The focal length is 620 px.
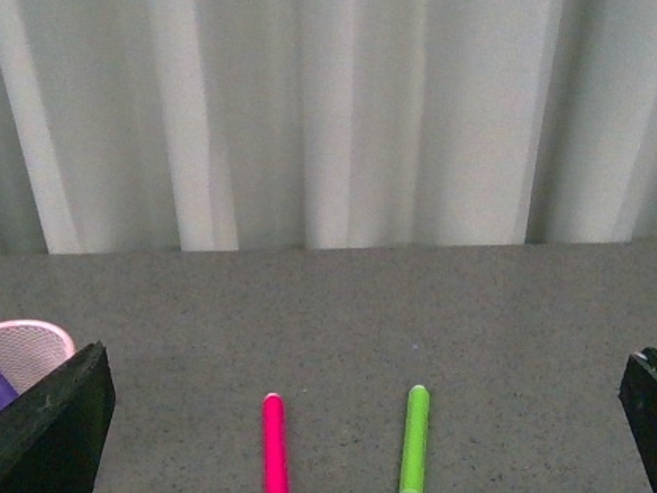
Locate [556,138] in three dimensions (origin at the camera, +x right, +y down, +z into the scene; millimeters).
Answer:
(243, -116, 667)

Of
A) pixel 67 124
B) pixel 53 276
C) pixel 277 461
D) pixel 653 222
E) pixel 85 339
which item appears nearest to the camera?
pixel 277 461

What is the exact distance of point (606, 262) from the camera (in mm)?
659

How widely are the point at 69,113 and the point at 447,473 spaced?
46.1 centimetres

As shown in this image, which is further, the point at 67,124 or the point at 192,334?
the point at 67,124

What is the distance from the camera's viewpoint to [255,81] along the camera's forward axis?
61.0 cm

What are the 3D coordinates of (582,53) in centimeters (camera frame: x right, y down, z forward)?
(25.0, -19.0, 61.2)

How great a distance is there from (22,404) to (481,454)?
1.348 feet

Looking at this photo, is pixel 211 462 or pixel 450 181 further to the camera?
pixel 450 181

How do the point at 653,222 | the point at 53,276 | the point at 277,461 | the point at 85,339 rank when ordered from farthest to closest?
the point at 653,222 > the point at 53,276 > the point at 85,339 > the point at 277,461

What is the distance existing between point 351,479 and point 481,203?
355mm

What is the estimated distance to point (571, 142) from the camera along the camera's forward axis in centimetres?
66.0

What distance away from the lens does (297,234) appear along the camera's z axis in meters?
0.716

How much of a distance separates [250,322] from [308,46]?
10.34 inches

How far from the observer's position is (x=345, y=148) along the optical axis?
0.610 meters

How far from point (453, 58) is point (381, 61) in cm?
7.2

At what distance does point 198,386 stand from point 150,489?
97 millimetres

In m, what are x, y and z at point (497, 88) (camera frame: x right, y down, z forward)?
(0.162, -0.153, 0.598)

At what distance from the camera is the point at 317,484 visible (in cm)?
42.0

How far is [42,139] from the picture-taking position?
581 mm

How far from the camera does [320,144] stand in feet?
2.038

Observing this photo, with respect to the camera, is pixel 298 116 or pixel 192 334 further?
pixel 298 116

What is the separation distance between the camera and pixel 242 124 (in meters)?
0.617
